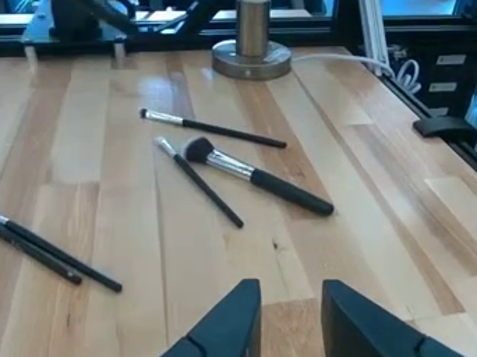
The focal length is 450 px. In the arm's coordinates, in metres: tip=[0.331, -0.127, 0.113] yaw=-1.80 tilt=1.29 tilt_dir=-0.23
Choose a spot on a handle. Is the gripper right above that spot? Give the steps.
Handle: pixel (264, 179)
Going straight down, the gripper lands: below the image
Offset right in the image: about -0.001 m
Offset up in the image: about 0.230 m
Image right, in the arm's axes = (cos(yaw), sin(yaw)) = (cos(-1.80), sin(-1.80)) = (-0.227, -0.974)
Image up, in the arm's axes = (-sin(yaw), cos(yaw)) = (0.974, -0.227)
Move = offset right * image right + offset up * image up = -0.001 * (-0.227, -0.974) + 0.230 * (0.974, -0.227) = (0.224, -0.051) m
Target = tip + move = (0.331, -0.127) + (0.224, -0.051) = (0.555, -0.178) m
Distance to move = sqrt(0.224^2 + (-0.051)^2) = 0.230 m
Lined up (within 0.02 m)? 0.230 >= 0.02, so no
